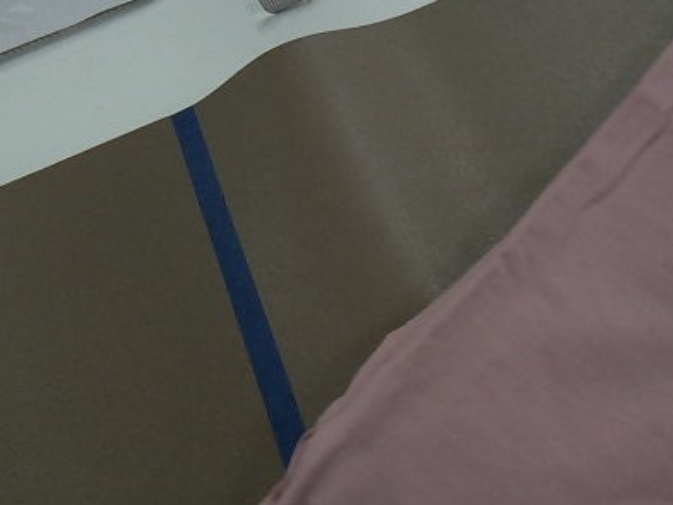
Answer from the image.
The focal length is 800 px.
[request] Where along the depth axis is point (149, 339), counting from the camera? (in millimetres)
[reply] 277 millimeters.
[request] Where along the depth axis is point (466, 101), counting from the camera? (in millimetres)
[reply] 296 millimeters.
[request] Where along the depth axis is point (643, 322), counting from the camera? (in millimetres)
[reply] 244 millimeters.
[request] Where along the depth axis is point (516, 464), counting from the camera? (in millimetres)
[reply] 233 millimeters.
[request] Where along the depth axis is point (521, 153), counting from the camera? (in millimetres)
[reply] 281 millimeters.
[request] Where along the depth axis is point (28, 324), counting from the camera? (in millimetres)
[reply] 291 millimeters.
[request] Q: distance between point (360, 341) and point (28, 324)? (in millimetres)
[reply] 123 millimeters.
[request] Not the pixel distance, the real one: how far is point (516, 464) from point (466, 101)? (in millimetres)
[reply] 134 millimeters.
